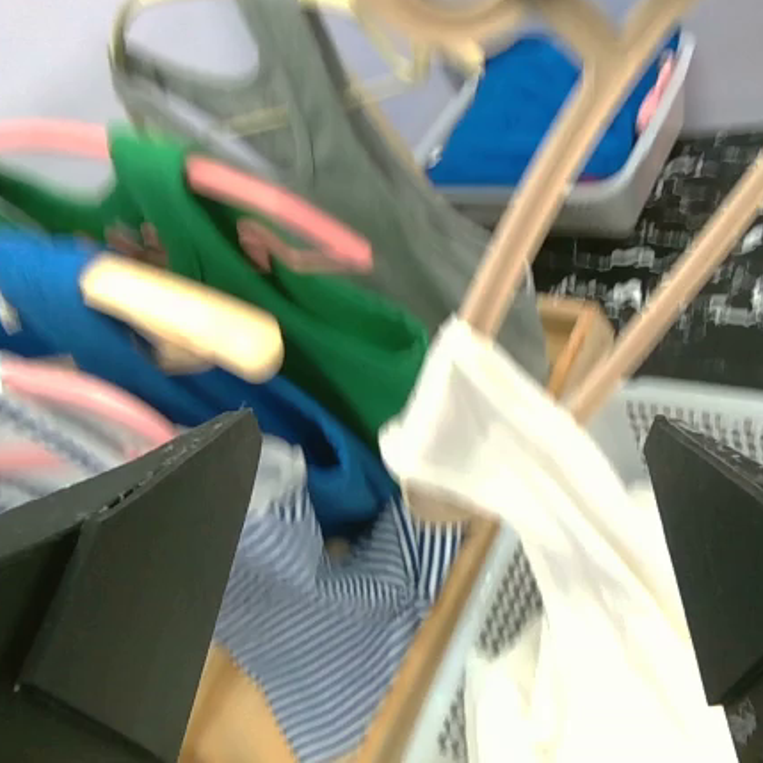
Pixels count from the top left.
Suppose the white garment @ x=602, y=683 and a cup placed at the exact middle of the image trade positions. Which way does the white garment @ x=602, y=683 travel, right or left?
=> left
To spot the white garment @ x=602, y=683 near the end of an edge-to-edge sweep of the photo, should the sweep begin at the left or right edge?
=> left
